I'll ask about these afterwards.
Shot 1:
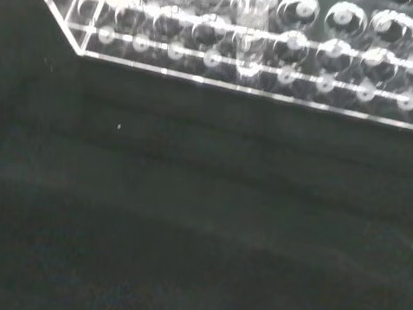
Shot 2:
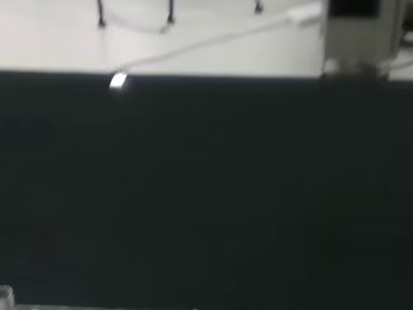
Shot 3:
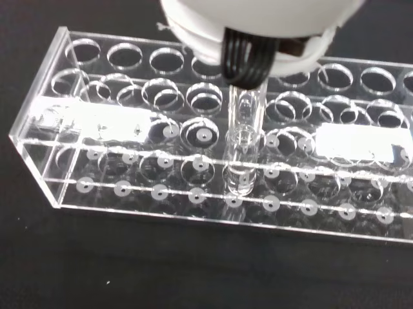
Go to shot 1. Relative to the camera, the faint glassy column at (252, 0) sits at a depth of 26.1 centimetres.
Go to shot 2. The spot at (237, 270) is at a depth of 80.3 centimetres.
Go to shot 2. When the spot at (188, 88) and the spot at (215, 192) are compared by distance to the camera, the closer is the spot at (215, 192).
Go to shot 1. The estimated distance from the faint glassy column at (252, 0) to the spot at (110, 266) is 16.2 centimetres.
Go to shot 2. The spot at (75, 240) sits 84.3 centimetres from the camera.
